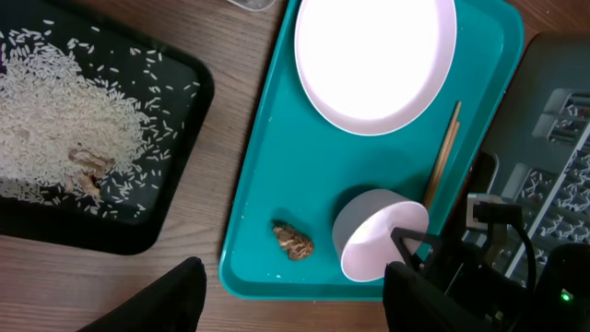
From the tips of the fingers, how far forward along the approach axis is the round white plate located at (375, 44)? Answer: 269 mm forward.
Along the approach direction, how far must the gripper still advance to reach the teal tray located at (312, 164)? Answer: Approx. 238 mm.
you're the gripper. is the brown food scrap located at (296, 243) less than 200 mm from your fingertips? Answer: No
